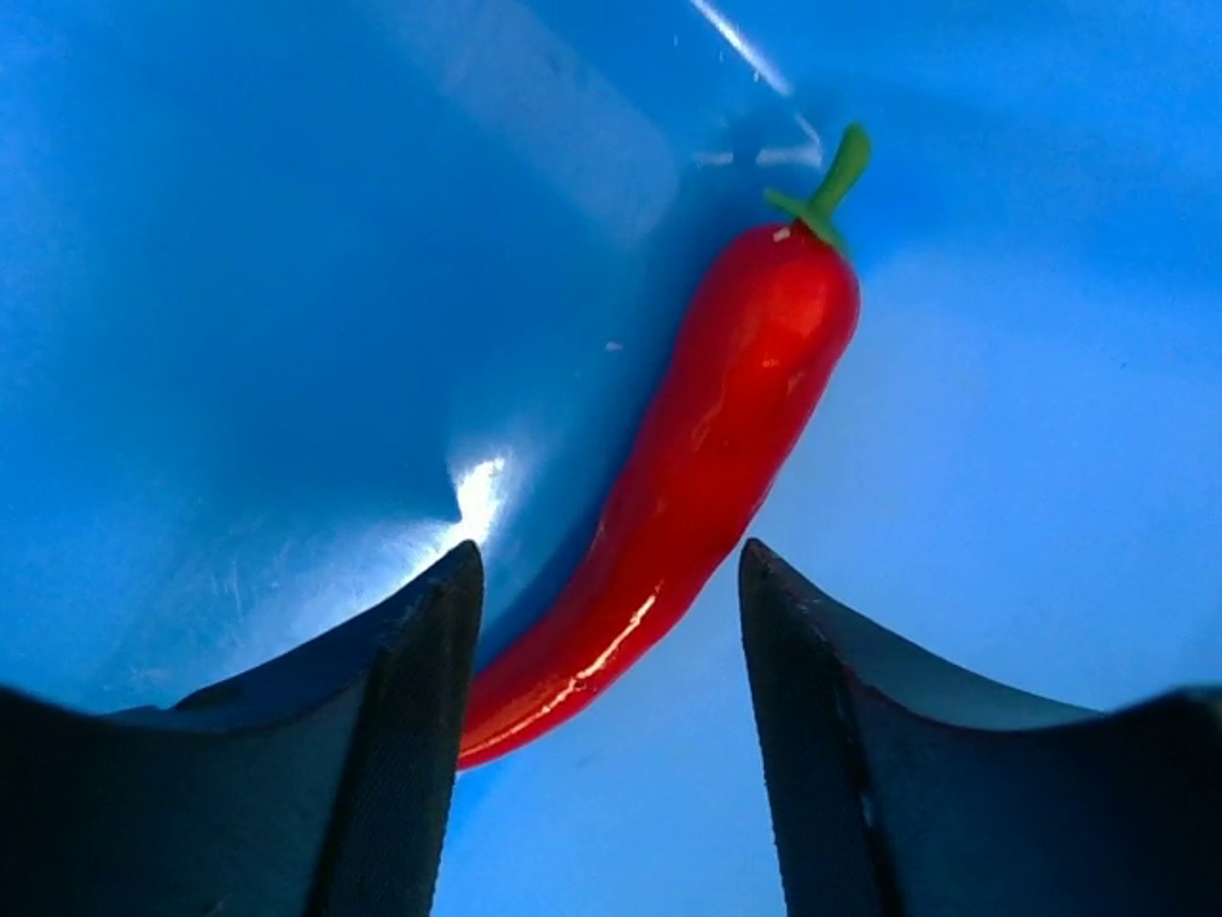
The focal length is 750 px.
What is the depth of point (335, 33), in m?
0.119
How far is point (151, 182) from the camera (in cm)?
11.8
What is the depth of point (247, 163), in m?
0.121
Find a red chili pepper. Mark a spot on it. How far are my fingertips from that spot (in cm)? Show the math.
Where the fingertips would meet: pixel (603, 543), depth ≈ 14.9 cm
Red chili pepper: pixel (707, 440), depth ≈ 14.7 cm
Forward = object depth - fingertip depth = 14.7 - 14.9 = -0.2 cm
Right of the fingertips ≈ 2.0 cm
Down from the fingertips ≈ -2.1 cm
Distance = sqrt(forward^2 + right^2 + down^2) = sqrt((-0.2)^2 + 2.0^2 + (-2.1)^2) = 2.9 cm
